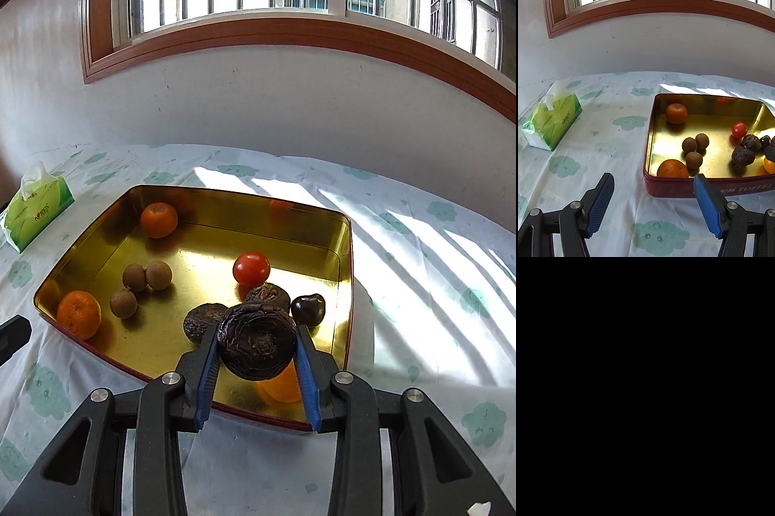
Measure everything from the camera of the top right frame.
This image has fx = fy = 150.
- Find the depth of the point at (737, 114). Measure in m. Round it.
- About 0.28 meters from the camera.
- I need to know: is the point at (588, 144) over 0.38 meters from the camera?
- nope
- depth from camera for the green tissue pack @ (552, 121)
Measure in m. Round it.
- That's 0.25 meters.
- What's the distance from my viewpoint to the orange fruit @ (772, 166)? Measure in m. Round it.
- The depth is 0.16 meters.
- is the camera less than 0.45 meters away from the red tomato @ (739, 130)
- yep
